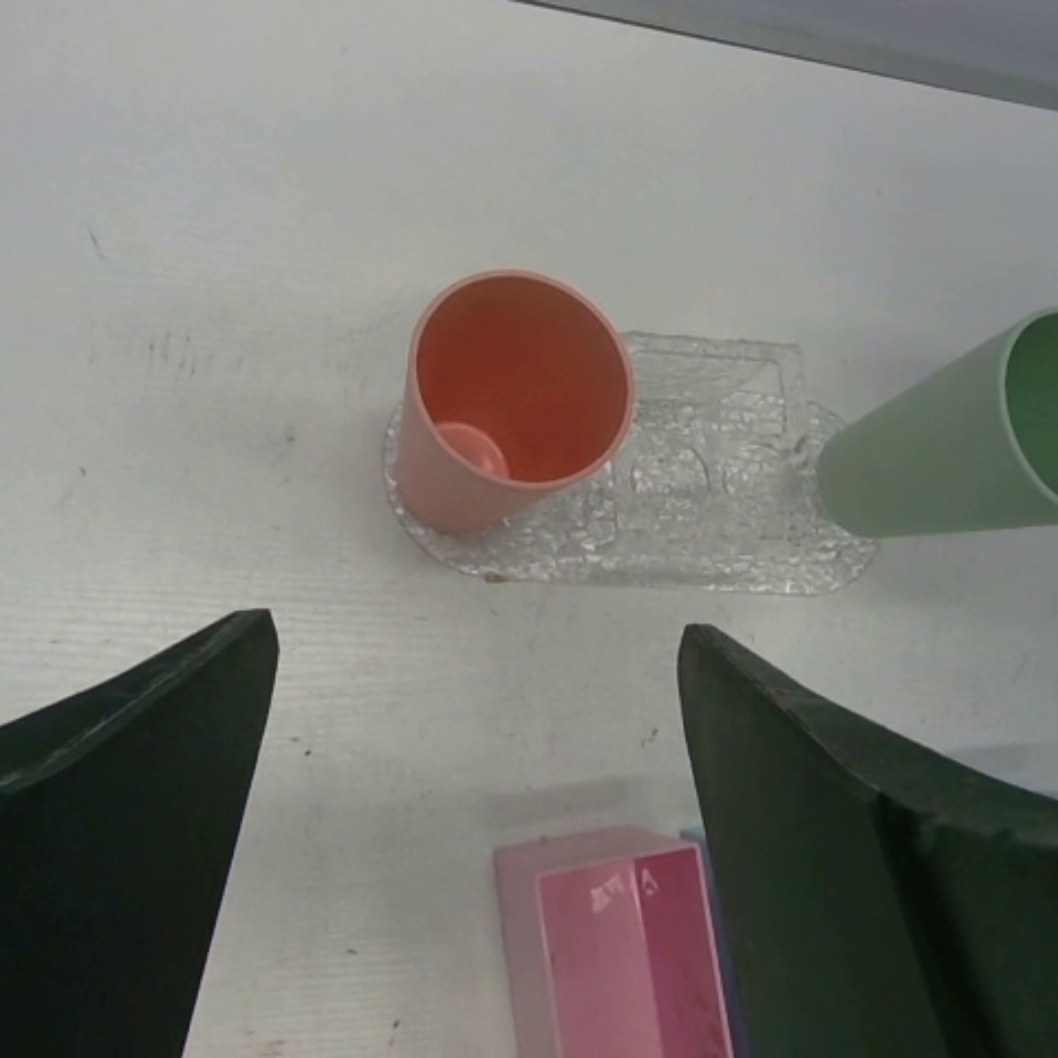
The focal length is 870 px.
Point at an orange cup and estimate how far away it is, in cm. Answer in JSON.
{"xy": [519, 391], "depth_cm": 40.4}
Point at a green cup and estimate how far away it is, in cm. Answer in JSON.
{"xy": [988, 446], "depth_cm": 33.3}
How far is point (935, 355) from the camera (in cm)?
54.8
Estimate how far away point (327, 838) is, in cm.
39.6
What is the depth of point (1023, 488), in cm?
32.8
